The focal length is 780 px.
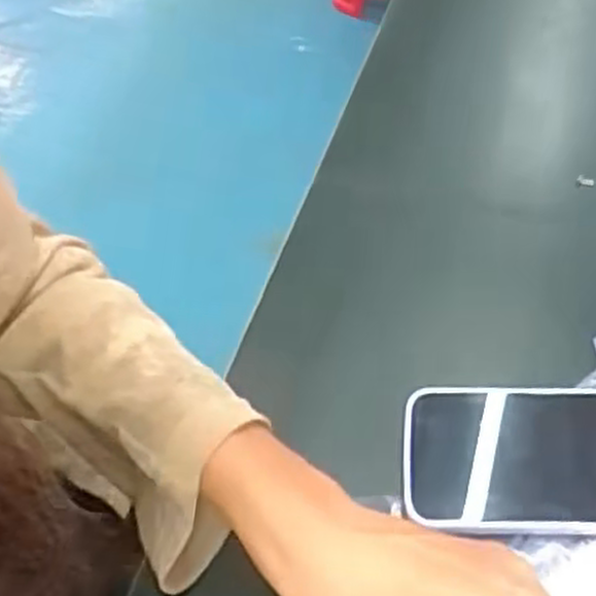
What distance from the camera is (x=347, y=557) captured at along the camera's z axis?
311 mm

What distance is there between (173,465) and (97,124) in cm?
180.7

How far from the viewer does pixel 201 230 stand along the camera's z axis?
2.04m

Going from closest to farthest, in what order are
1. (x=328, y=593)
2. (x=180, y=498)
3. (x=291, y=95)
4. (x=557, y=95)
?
(x=328, y=593) → (x=180, y=498) → (x=557, y=95) → (x=291, y=95)

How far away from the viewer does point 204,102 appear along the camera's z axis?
1.92m

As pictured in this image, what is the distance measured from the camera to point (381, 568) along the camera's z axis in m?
0.31

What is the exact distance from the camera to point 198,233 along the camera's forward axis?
2038 mm

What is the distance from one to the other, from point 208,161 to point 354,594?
175.2 cm

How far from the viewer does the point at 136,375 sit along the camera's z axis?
0.37m

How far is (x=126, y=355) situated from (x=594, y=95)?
46.3 cm

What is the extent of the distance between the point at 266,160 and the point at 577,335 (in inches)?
56.48

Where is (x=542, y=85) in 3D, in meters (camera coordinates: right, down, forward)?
(0.218, -0.189, 0.656)

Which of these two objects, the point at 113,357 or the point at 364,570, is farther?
the point at 113,357

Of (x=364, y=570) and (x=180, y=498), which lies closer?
(x=364, y=570)

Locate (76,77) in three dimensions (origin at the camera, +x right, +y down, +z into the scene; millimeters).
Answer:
(-543, -550, 1960)

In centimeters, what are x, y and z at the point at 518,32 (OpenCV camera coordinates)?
(20.4, -24.8, 68.1)

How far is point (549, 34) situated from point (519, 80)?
0.05m

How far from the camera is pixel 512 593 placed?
0.963 feet

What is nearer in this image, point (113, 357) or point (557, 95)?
point (113, 357)

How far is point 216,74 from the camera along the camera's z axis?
6.166 feet

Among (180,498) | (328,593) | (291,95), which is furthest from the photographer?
(291,95)

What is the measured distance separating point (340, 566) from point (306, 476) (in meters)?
0.04

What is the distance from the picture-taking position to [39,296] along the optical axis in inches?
15.22
